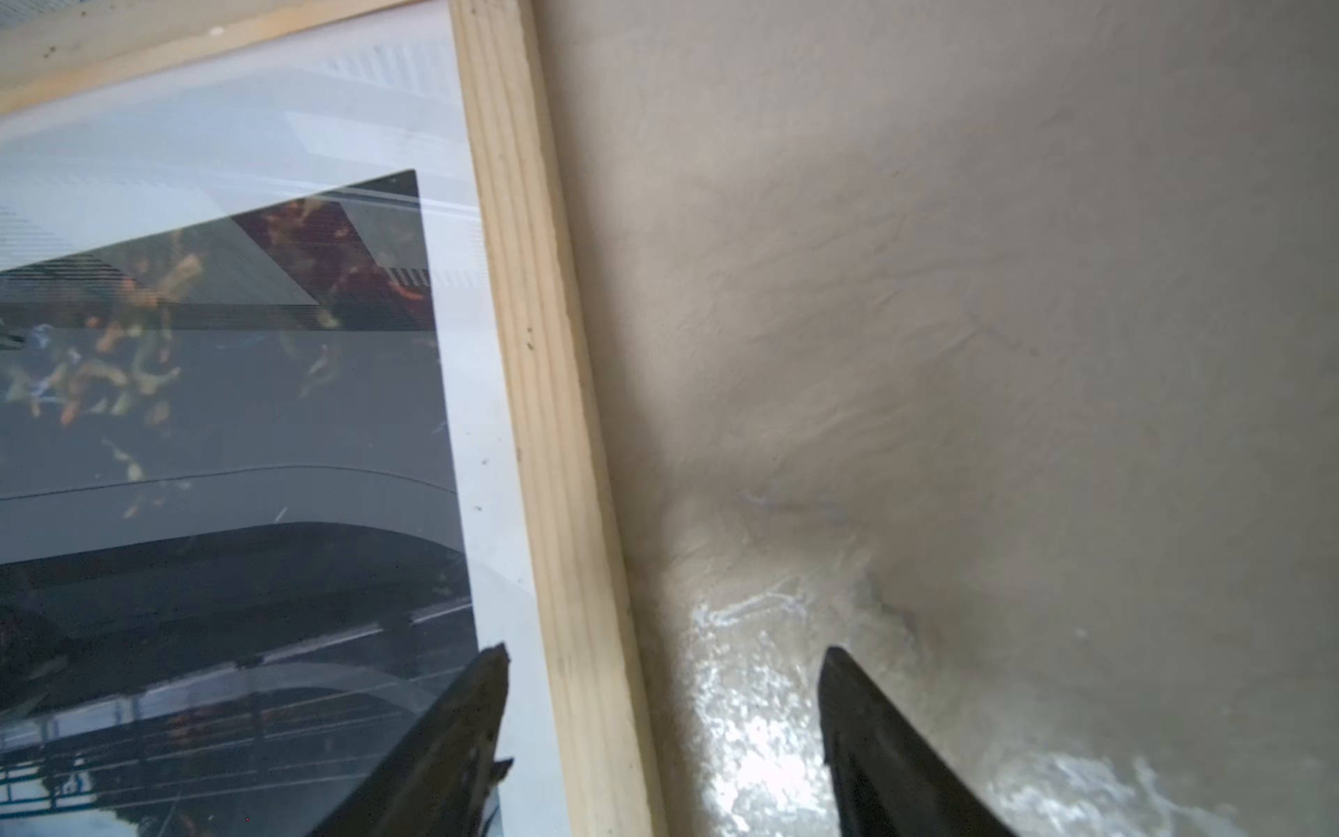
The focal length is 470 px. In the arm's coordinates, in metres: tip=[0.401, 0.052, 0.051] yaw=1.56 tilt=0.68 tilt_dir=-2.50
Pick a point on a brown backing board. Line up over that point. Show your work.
Brown backing board: pixel (104, 42)
Spot straight below the gripper: (714, 622)
Gap right in the picture ≈ -0.214 m
Gap up in the picture ≈ 0.186 m
Picture right, in the arm's axes = (cos(yaw), sin(yaw)) = (cos(1.56), sin(1.56)) = (0.011, 1.000)
Picture up, in the arm's axes = (-sin(yaw), cos(yaw)) = (-1.000, 0.011)
Move = gap right × picture right + gap up × picture up = -0.214 × (0.011, 1.000) + 0.186 × (-1.000, 0.011) = (-0.188, -0.212) m
New position = tip + move = (0.401, 0.052) + (-0.188, -0.212) = (0.213, -0.160) m
Distance to move = √((-0.188)² + (-0.212)²) = 0.283 m
Lined up before moving (within 0.02 m)? 0.283 ≥ 0.02, so no
